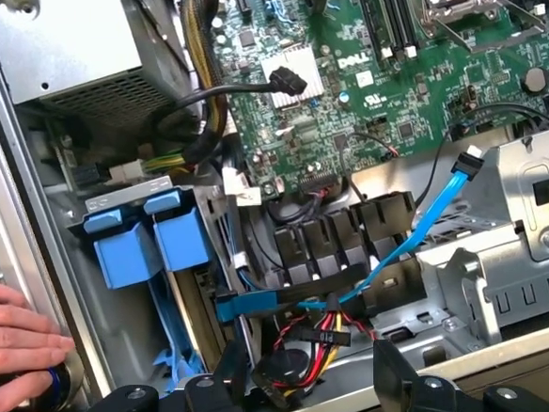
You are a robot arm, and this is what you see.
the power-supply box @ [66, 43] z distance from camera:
17.2 cm
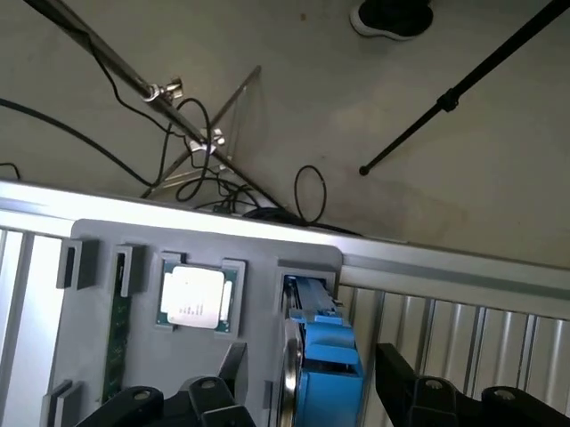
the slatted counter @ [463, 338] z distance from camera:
27.1 cm
